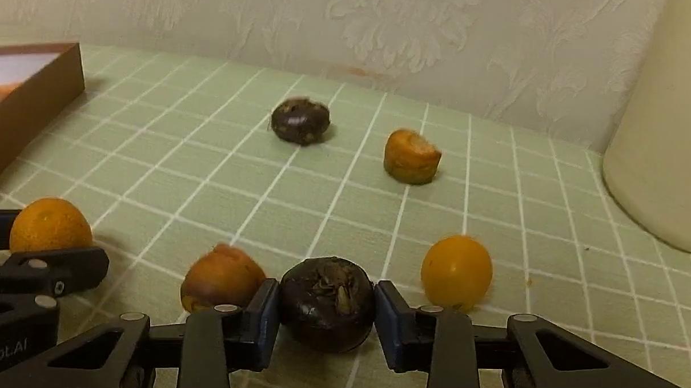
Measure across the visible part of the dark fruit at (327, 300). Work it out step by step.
Real size ≈ 3.2 cm
Endpoints: (327, 257), (327, 352)
Apparent size = 352 - 257 = 95 px
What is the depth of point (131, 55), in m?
0.40
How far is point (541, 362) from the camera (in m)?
0.07
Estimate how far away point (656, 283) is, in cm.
20.9
